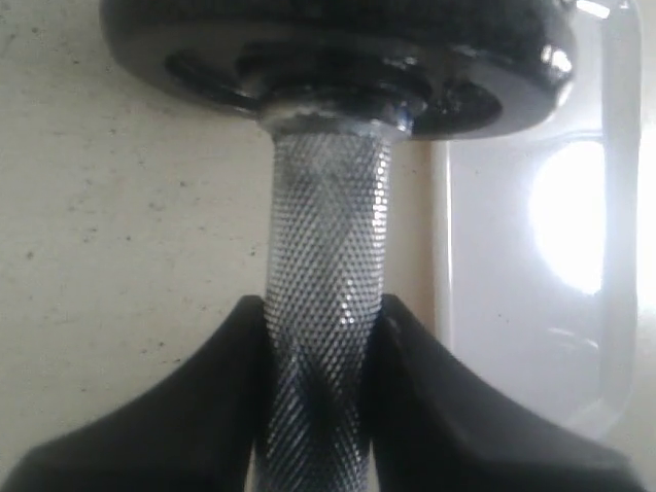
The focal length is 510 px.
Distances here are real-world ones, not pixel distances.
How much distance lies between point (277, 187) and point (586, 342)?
0.268m

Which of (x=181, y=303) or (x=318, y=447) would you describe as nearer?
(x=318, y=447)

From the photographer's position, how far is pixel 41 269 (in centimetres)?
12.4

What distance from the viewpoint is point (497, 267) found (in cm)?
24.3

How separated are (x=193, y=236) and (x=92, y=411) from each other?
0.170 feet

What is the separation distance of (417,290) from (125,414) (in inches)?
5.97

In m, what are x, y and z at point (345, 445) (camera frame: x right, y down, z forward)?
(0.003, 0.038, 0.099)

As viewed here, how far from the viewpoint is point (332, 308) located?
0.313 feet

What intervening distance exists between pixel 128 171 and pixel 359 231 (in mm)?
74

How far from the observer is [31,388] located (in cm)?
12.4

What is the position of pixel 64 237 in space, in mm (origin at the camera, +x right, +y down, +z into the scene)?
(-65, -2, 127)

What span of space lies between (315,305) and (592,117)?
0.924 ft

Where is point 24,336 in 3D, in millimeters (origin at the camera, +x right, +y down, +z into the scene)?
(-72, 21, 122)

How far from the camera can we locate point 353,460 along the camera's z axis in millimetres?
101

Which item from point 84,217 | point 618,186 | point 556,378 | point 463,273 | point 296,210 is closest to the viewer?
point 296,210

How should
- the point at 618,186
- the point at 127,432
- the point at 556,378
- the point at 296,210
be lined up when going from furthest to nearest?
1. the point at 618,186
2. the point at 556,378
3. the point at 296,210
4. the point at 127,432

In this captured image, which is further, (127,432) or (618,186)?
(618,186)

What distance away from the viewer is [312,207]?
94 mm

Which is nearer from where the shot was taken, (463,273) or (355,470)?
(355,470)

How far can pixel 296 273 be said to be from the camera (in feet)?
0.316

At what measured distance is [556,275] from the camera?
280 millimetres

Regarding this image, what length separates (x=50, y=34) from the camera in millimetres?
123
